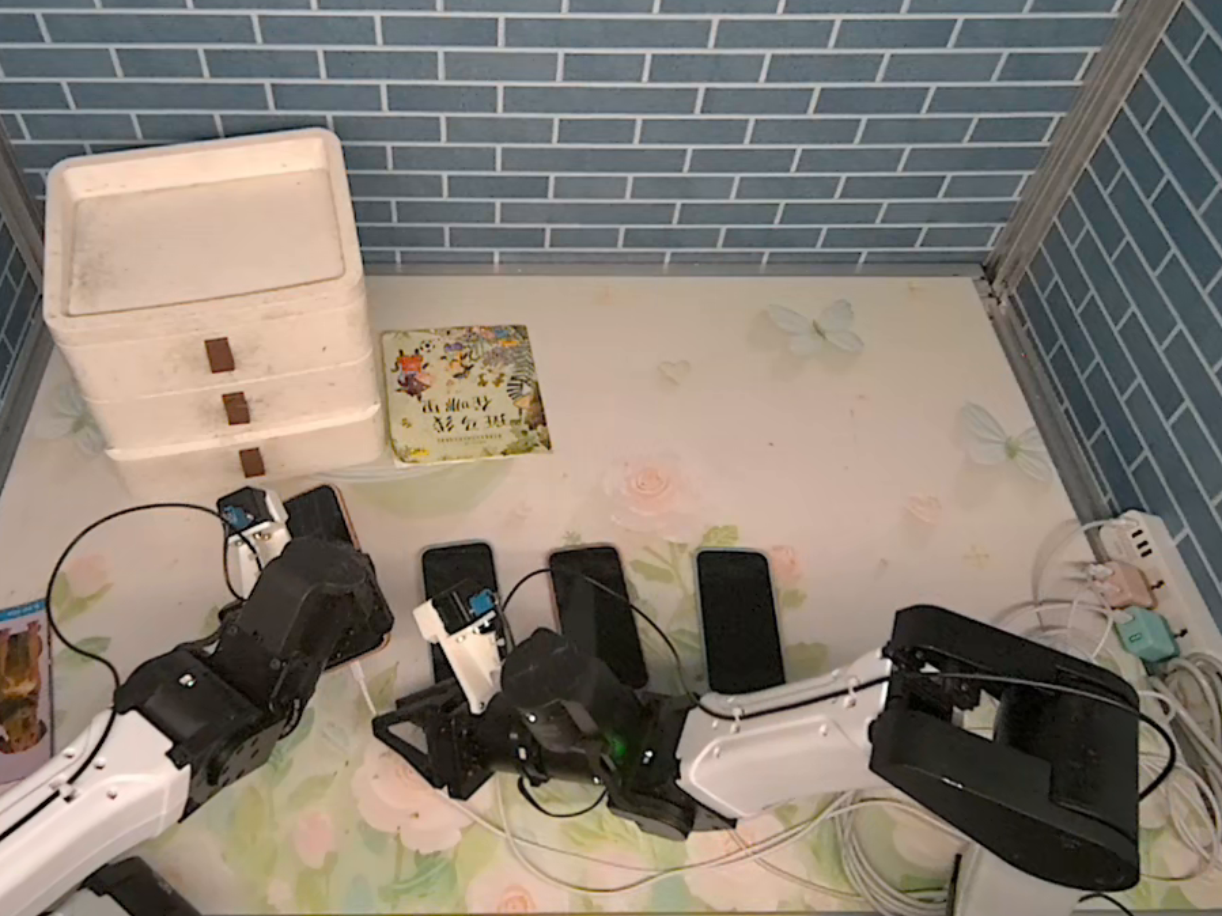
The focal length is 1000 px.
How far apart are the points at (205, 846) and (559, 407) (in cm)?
54.4
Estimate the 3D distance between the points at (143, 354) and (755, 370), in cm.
66.8
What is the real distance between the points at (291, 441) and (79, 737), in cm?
46.3
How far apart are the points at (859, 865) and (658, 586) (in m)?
0.28
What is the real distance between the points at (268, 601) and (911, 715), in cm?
37.2
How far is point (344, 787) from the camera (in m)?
0.85
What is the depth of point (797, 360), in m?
1.16
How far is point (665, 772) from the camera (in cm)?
64.4
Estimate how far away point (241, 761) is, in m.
0.59
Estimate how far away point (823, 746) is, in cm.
53.5
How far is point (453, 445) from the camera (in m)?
1.06
